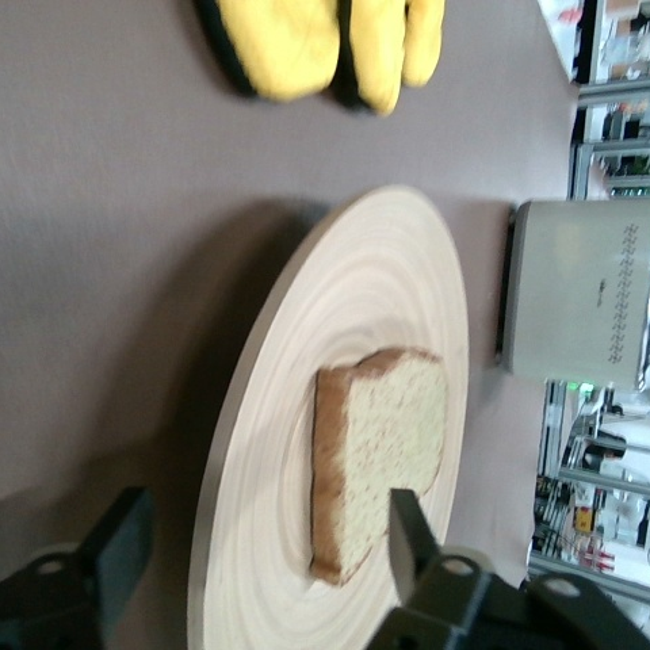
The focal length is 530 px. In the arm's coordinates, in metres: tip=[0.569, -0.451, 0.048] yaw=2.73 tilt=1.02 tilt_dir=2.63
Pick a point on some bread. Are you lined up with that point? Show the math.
Bread: pixel (381, 406)
Spot straight below the gripper: (224, 514)
Gap right in the picture ~ 0.122 m
Gap up in the picture ~ 0.003 m
Picture right, in the arm's axes = (cos(yaw), sin(yaw)) = (cos(2.73), sin(2.73)) = (-0.916, 0.400)
Picture up, in the arm's axes = (-sin(yaw), cos(yaw)) = (-0.400, -0.916)
Move = gap right * picture right + gap up * picture up = 0.122 * (-0.916, 0.400) + 0.003 * (-0.400, -0.916) = (-0.113, 0.046) m
New position = tip + move = (0.569, -0.451) + (-0.113, 0.046) = (0.456, -0.405) m
Distance to move = sqrt((-0.113)**2 + 0.046**2) = 0.122 m
Lined up (within 0.02 m)? 0.122 >= 0.02, so no
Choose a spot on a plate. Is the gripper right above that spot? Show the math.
Plate: pixel (371, 283)
Spot straight below the gripper: (224, 514)
Gap right in the picture ~ 0.126 m
Gap up in the picture ~ 0.067 m
Picture right, in the arm's axes = (cos(yaw), sin(yaw)) = (cos(2.73), sin(2.73)) = (-0.916, 0.400)
Picture up, in the arm's axes = (-sin(yaw), cos(yaw)) = (-0.400, -0.916)
Move = gap right * picture right + gap up * picture up = 0.126 * (-0.916, 0.400) + 0.067 * (-0.400, -0.916) = (-0.142, -0.011) m
New position = tip + move = (0.569, -0.451) + (-0.142, -0.011) = (0.427, -0.462) m
Distance to move = sqrt((-0.142)**2 + (-0.011)**2) = 0.142 m
Lined up (within 0.02 m)? 0.142 >= 0.02, so no
